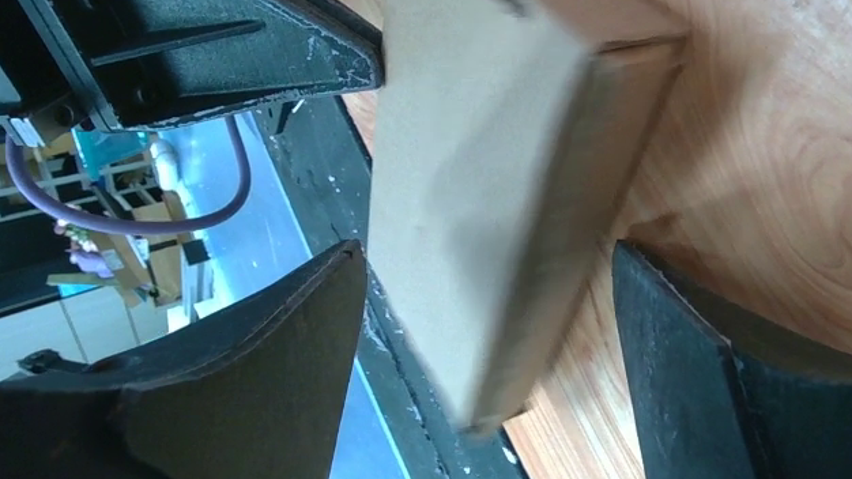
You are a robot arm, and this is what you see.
**Question:** Does the box at (532, 53) lie on the left-hand or right-hand side of the gripper?
**Answer:** right

**Question:** Give me the depth of the box at (532, 53). Answer in centimeters. Leave out the unit.
**Answer:** 11.3

